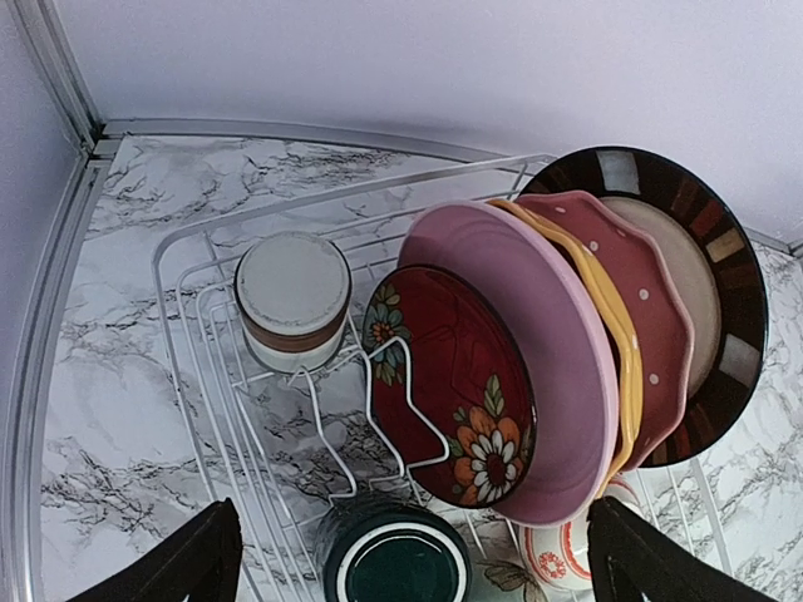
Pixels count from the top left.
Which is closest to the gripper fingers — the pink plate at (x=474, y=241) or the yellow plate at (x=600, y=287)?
Checking the pink plate at (x=474, y=241) against the yellow plate at (x=600, y=287), the one nearer my gripper is the yellow plate.
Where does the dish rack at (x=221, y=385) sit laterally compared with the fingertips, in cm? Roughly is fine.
Measured left/right from the fingertips, the dish rack sits 15 centimeters to the left.
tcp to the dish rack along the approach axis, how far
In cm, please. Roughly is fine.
In the pointing direction, the distance still to close between the jaws and the dish rack is 19 centimeters.
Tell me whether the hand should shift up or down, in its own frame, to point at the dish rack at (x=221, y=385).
In the gripper's frame, pointing straight at the dish rack at (x=221, y=385) requires the gripper to move down.
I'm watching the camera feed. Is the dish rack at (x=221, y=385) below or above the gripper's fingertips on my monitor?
In the image, the dish rack at (x=221, y=385) is above the gripper's fingertips.
